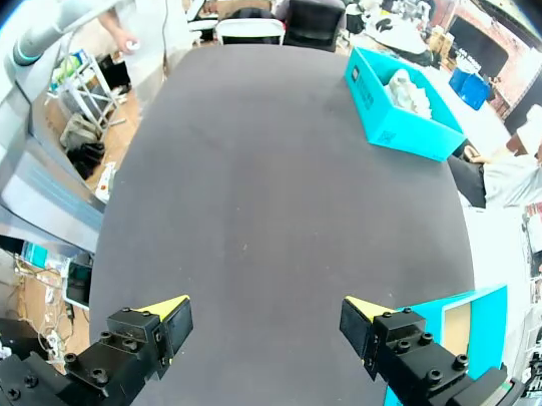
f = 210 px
Is the distance from the camera to pixel (218, 348) greater than the distance to pixel (387, 191)?
=> no
Depth ordering question: pixel (391, 109) in front of pixel (411, 178) relative to the camera?
=> yes
How far is pixel (345, 242) away from pixel (218, 348)? A rough figure will do.
=> 12 in
Could you work out the distance between pixel (387, 191) and pixel (291, 281)? A rough figure will do.
=> 12 in
depth check: pixel (345, 242) beyond pixel (286, 148)?
=> no
Quick one: depth of pixel (291, 281)? A rough figure will do.
=> 14 in
Measure pixel (286, 148) to pixel (391, 109), straight line. A rough figure will do.
=> 11 in
